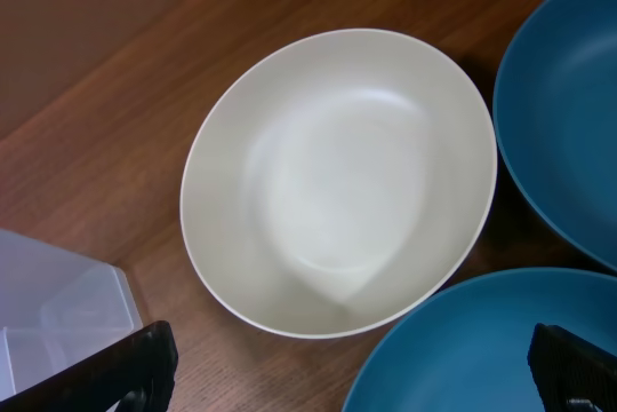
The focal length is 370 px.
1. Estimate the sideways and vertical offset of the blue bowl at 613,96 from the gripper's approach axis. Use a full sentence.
It's 16.5 cm right and 3.5 cm up in the gripper's frame.
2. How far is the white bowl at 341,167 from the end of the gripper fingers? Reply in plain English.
Distance from the fingertips to the white bowl at 341,167: 19.4 cm.
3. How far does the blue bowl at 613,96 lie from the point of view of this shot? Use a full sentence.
From the look of it, the blue bowl at 613,96 is 24.4 cm from the camera.
